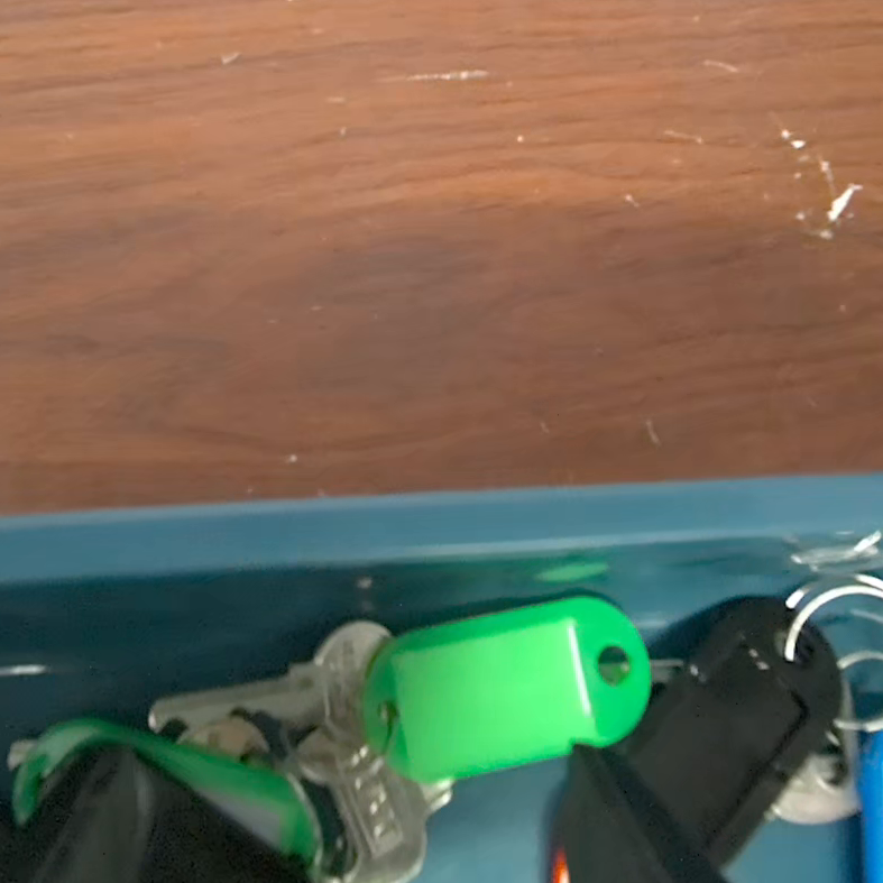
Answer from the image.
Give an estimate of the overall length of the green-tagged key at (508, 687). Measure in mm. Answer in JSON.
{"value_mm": 49}
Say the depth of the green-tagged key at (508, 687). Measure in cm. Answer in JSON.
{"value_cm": 12.3}
